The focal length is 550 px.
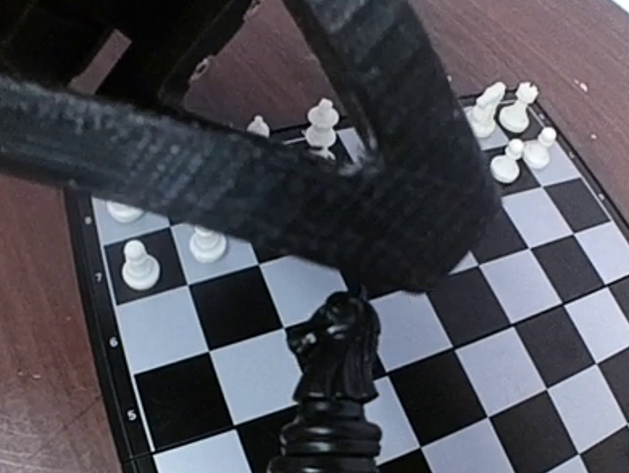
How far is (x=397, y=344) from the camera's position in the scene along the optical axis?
0.718 ft

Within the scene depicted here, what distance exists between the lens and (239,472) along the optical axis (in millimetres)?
184

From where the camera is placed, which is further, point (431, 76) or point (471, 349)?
point (471, 349)

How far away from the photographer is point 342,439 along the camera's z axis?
0.281 feet

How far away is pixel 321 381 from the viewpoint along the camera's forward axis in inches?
3.57

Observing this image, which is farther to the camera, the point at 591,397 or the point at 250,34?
the point at 250,34

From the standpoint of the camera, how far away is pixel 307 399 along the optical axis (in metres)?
0.09

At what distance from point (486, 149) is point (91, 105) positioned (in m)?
0.27

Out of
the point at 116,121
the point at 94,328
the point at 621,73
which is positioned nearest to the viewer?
the point at 116,121

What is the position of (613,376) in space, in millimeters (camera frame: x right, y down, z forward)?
(137, 61, 218)

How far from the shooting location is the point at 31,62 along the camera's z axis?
0.295 feet

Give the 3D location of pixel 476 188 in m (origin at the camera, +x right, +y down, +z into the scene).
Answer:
(0.019, -0.006, 0.061)

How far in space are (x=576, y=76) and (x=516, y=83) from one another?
62mm

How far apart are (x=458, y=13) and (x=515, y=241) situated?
0.751ft

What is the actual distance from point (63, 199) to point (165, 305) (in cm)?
9.5

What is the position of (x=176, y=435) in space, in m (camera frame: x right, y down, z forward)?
(-0.051, 0.073, 0.189)

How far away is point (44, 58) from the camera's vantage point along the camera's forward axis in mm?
93

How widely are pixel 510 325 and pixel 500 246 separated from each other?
42mm

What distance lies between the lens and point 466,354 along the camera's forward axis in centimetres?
21.9

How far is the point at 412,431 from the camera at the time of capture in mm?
198

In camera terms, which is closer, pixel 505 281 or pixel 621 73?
pixel 505 281

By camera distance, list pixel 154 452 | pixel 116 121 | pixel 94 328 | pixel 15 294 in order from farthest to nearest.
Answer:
1. pixel 15 294
2. pixel 94 328
3. pixel 154 452
4. pixel 116 121

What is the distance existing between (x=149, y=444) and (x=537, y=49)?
1.243ft
